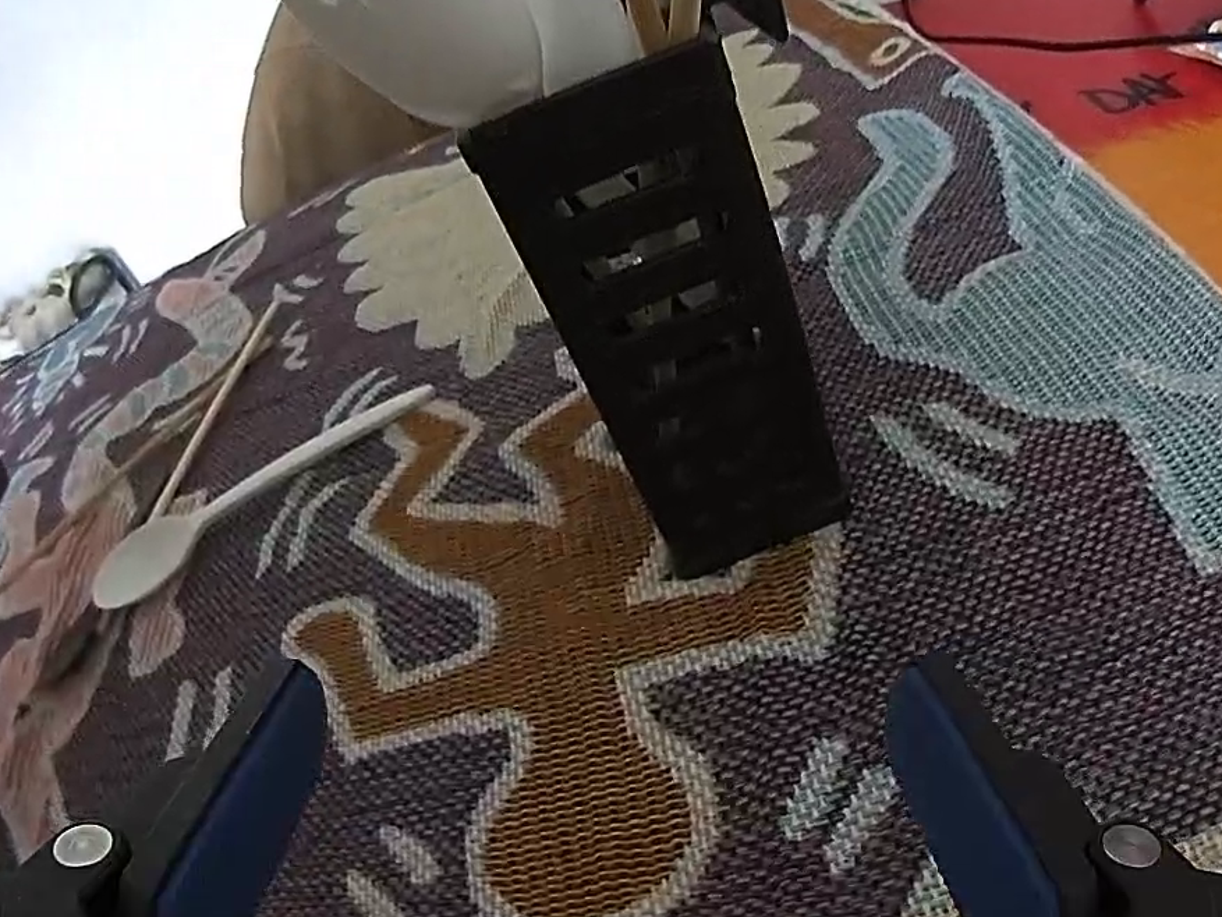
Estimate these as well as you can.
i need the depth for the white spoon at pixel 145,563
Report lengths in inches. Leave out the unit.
11.3
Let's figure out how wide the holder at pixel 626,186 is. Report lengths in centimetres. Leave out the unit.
4.4
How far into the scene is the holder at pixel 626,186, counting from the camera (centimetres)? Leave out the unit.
14.1
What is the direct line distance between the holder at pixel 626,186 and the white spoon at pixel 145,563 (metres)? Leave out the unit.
0.246
